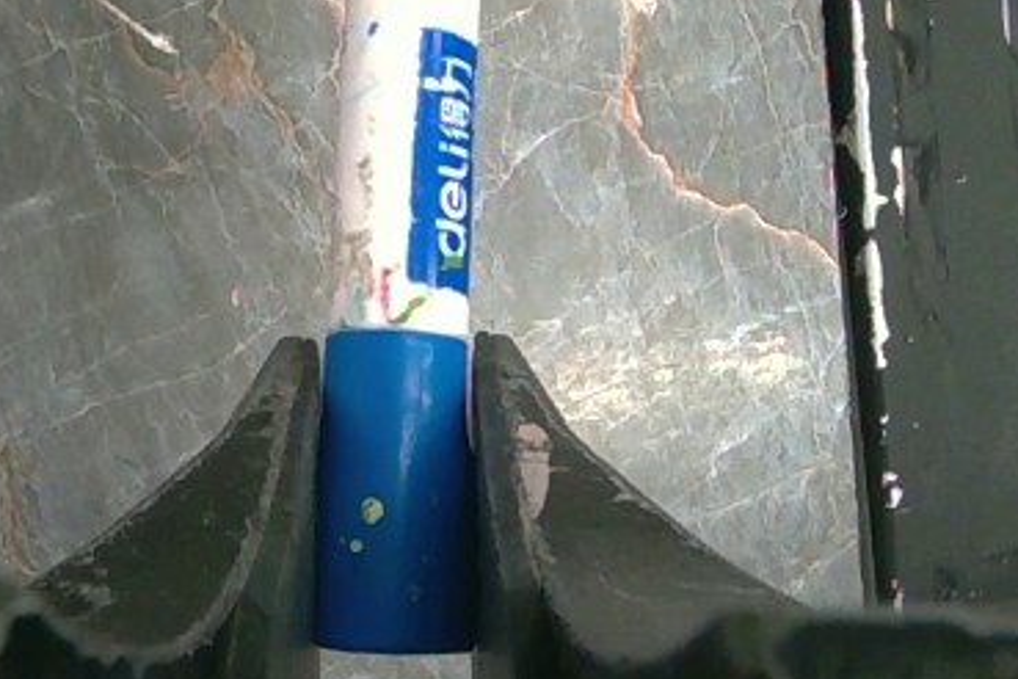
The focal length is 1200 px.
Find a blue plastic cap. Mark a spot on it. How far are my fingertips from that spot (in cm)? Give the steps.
Where the fingertips would meet: pixel (400, 363), depth ≈ 14.9 cm
Blue plastic cap: pixel (393, 456), depth ≈ 11.5 cm
Ahead = object depth − fingertip depth = 11.5 − 14.9 = -3.4 cm
Right of the fingertips ≈ 0.0 cm
Down from the fingertips ≈ 0.5 cm
Distance = √(ahead² + right² + down²) = √((-3.4)² + 0.0² + 0.5²) = 3.4 cm
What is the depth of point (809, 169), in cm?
27.5
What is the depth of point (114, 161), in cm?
25.1
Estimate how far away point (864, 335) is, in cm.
27.8
